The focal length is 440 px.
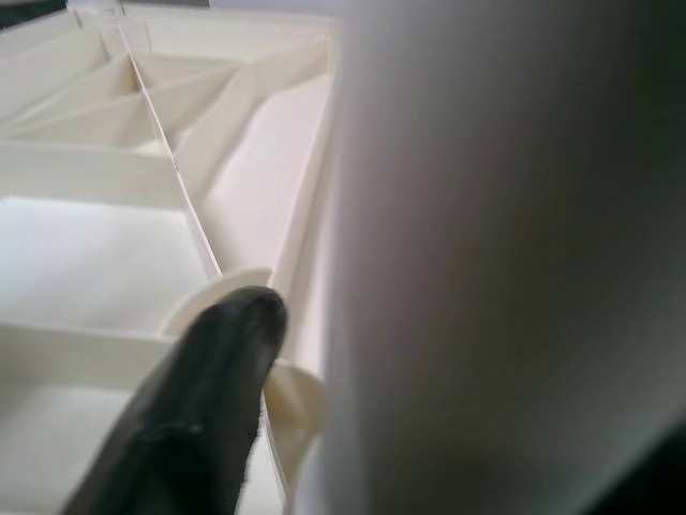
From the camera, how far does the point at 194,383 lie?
6.4 cm

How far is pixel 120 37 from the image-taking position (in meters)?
0.417

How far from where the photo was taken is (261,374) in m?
0.077

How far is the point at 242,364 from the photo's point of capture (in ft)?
0.232

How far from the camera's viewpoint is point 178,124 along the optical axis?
305mm

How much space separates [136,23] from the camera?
1.393 feet

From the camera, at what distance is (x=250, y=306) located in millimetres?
84

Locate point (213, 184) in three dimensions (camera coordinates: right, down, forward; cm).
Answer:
(-7.7, -4.0, 25.4)

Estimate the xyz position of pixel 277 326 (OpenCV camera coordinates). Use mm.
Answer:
(-15, 17, 97)

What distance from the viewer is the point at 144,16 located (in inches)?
16.68

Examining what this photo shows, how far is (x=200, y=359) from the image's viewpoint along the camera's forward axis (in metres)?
0.067

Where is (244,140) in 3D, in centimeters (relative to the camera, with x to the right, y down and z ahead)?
(-7.1, -8.0, 30.6)
